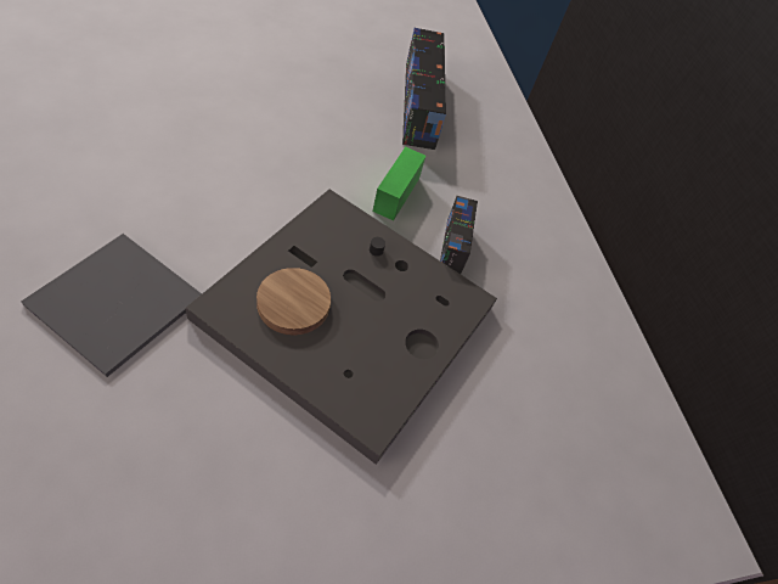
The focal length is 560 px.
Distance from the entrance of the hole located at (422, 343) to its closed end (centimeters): 0.6
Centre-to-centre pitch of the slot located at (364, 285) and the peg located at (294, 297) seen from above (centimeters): 5.6
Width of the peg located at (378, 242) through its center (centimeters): 1.2
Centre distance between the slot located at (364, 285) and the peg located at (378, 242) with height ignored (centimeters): 3.6
